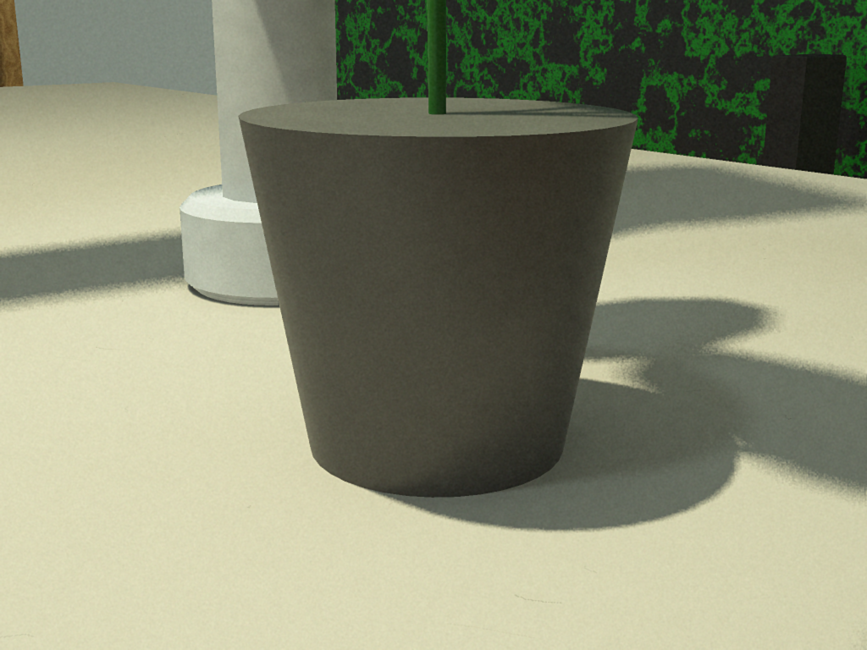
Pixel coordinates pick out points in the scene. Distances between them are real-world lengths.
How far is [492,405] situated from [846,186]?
0.488 m

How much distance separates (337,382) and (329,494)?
0.026 m

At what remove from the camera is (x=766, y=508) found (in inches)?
8.92

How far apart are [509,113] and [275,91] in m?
0.154

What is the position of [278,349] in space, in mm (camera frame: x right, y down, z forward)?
(-49, 8, 331)

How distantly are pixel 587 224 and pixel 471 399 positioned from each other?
0.044 m

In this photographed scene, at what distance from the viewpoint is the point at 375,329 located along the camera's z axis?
21.6 centimetres

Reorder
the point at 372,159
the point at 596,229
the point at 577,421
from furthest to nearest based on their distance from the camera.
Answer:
the point at 577,421, the point at 596,229, the point at 372,159

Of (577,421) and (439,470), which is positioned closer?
(439,470)

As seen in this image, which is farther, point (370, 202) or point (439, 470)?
point (439, 470)

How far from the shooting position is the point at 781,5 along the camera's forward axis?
3074 mm

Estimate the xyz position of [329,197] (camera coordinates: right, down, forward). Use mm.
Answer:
(-20, -25, 207)

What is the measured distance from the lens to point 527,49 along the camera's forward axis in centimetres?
396.1

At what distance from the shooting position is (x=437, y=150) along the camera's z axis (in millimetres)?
197

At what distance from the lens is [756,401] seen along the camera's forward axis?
0.288m

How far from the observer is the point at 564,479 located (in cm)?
24.0

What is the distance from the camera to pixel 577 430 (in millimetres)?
268

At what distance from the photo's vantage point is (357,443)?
231mm

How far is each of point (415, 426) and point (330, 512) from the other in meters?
0.026

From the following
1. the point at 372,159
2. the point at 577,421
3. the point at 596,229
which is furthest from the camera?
the point at 577,421

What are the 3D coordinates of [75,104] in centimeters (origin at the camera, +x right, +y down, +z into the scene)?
(-39.4, -24.3, 116.1)

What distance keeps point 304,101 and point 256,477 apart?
0.577 ft

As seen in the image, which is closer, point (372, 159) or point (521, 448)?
point (372, 159)
